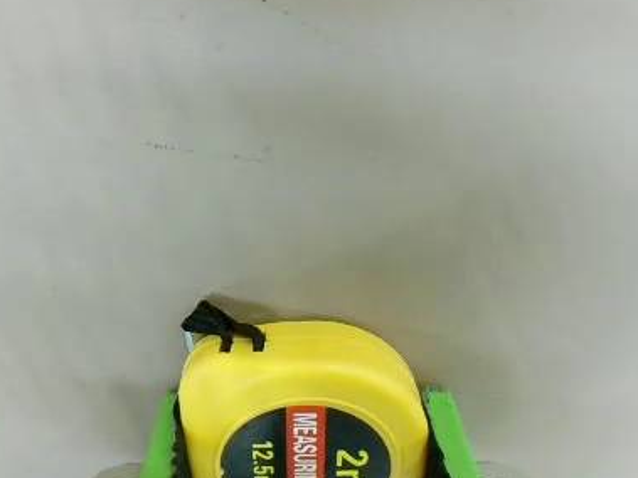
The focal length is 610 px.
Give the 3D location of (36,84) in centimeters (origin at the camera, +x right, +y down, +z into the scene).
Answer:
(-6.2, -3.4, 12.1)

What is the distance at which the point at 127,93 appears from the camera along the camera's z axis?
0.402 feet

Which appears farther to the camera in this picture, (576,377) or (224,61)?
(576,377)

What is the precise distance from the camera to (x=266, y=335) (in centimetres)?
13.4

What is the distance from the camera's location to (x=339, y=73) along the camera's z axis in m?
0.122

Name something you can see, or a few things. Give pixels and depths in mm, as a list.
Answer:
- tape measure (302, 440): 116 mm

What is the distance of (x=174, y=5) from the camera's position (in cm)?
11.6

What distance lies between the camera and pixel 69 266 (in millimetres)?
138

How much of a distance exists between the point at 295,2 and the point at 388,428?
0.087 meters

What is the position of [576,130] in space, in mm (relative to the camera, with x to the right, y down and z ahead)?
(57, -24, 126)

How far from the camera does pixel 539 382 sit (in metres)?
0.152

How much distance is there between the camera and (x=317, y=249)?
137mm

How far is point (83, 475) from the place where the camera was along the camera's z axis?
0.164 m

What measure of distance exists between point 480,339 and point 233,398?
0.212 feet

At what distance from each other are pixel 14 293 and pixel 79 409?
37 millimetres

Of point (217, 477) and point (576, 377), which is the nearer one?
point (217, 477)

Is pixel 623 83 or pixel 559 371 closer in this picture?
pixel 623 83
